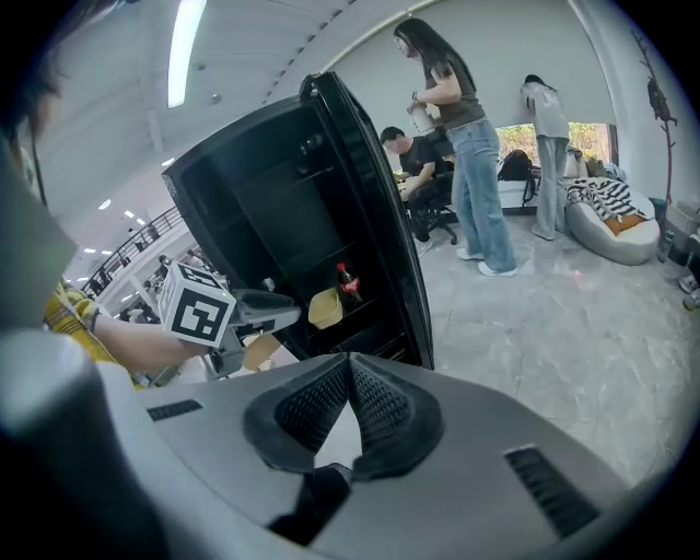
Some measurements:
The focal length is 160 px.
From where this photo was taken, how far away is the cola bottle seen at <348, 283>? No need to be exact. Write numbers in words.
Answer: Fifty-two centimetres.
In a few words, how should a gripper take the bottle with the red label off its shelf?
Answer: Grip its sides gently, keep upright
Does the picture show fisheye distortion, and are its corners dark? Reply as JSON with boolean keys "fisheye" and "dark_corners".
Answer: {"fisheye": true, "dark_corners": true}
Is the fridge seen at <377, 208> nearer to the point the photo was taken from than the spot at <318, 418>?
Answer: No.
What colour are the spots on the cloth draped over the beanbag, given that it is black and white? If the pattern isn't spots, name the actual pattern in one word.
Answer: Stripes
